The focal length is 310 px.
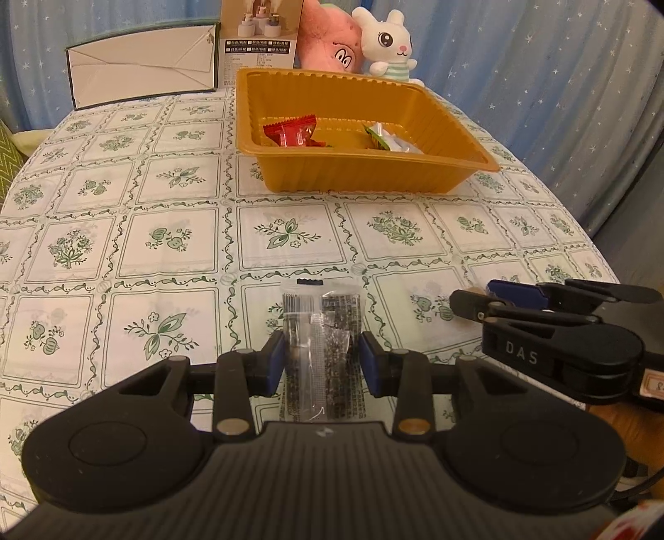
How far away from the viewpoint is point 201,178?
0.937 ft

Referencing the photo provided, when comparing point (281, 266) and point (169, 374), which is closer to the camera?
point (169, 374)

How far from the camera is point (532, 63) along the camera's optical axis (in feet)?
1.991

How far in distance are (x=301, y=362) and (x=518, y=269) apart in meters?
0.257

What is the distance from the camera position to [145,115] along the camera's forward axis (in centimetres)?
36.1

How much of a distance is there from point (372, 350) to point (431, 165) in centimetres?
22.3

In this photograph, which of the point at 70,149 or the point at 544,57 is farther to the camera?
the point at 544,57

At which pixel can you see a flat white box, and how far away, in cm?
(140, 70), 36.4 cm

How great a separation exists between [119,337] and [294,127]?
0.750 feet

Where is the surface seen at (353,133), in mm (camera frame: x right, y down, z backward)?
(39, -171, -386)

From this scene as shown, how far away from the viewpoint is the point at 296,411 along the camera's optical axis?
13.3cm

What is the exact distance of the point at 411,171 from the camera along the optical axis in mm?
285

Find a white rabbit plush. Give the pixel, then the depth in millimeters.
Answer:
[388,42], 433 millimeters

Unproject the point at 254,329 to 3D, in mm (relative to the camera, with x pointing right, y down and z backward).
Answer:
(-46, 43, -196)

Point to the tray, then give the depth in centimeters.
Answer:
(290,175), 26.5 centimeters

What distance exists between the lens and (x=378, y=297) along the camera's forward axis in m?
0.229

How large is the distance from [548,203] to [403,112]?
0.275 metres

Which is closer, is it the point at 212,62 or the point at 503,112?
the point at 212,62

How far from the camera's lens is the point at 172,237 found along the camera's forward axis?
0.232 metres

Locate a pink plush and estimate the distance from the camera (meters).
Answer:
(327, 42), 0.446 meters

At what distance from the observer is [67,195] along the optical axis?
23.9 centimetres

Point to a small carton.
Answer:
(261, 33)
